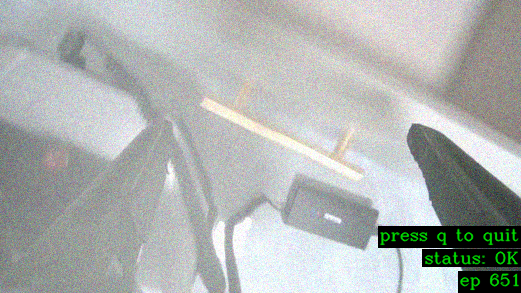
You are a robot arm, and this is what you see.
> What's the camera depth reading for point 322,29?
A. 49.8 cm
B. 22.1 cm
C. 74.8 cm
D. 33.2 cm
D.
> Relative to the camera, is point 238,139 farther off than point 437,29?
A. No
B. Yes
B.
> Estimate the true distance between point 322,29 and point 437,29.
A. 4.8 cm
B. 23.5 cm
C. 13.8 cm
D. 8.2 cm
C.
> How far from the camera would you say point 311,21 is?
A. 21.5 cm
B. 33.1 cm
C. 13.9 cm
B.
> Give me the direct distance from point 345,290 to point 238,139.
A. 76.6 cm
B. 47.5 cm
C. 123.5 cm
B.
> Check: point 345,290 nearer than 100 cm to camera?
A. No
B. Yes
B.
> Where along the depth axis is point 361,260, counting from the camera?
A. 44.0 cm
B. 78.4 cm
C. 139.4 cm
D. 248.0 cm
B.
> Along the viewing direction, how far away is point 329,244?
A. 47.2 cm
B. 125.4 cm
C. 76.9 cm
C.
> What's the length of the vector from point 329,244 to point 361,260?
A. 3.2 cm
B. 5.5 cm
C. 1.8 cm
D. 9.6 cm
D.
